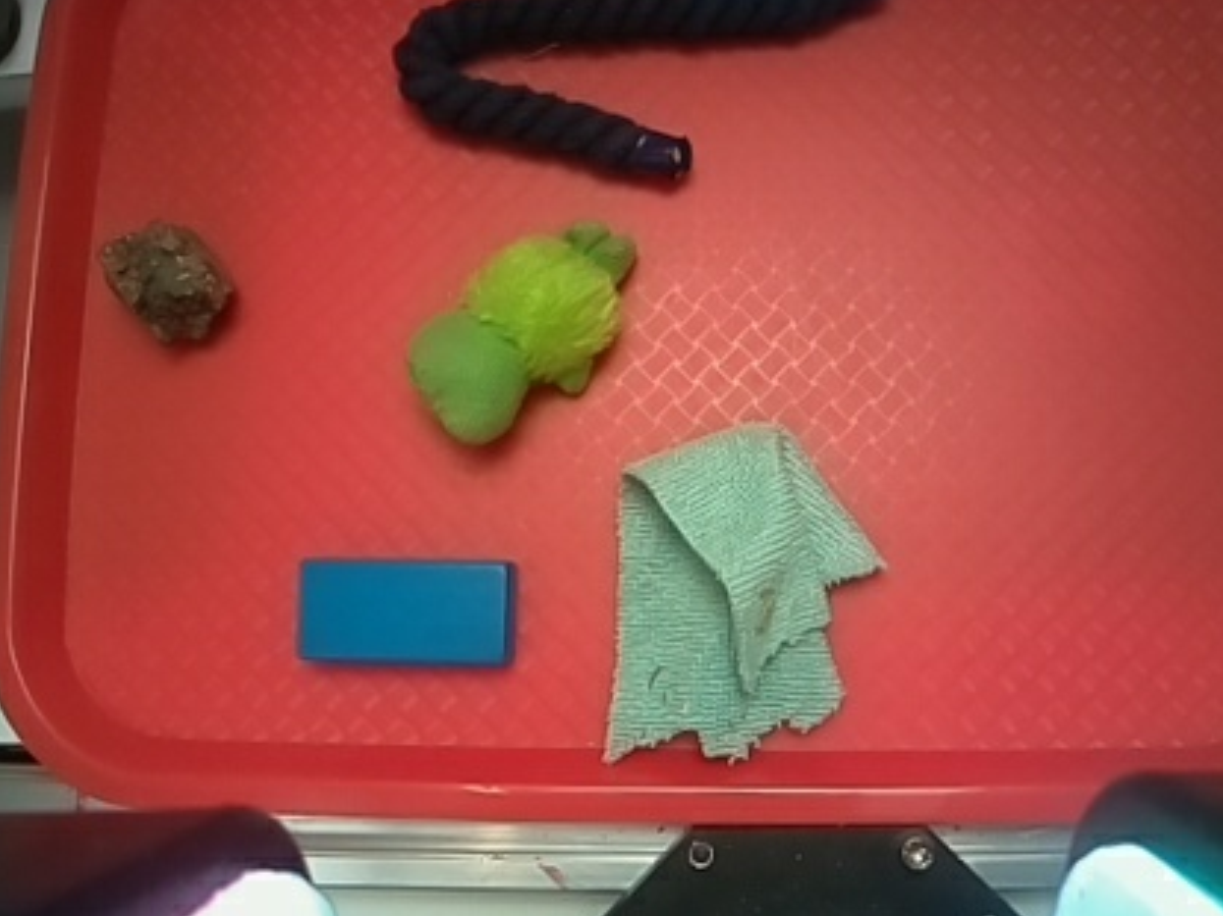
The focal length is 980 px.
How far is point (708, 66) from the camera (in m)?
0.307
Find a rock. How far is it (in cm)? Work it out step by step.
Location: (163, 278)
Opposite edges: (124, 234), (215, 326)
Size in the image = sqrt((215 - 124)**2 + (326 - 234)**2) = 129 px
Physical size ~ 3.7 cm
Distance from the camera = focal length * physical size / size in the image = 980 * 3.7 / 129 = 28.1 cm
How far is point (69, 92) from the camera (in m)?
0.305
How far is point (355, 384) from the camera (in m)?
0.301
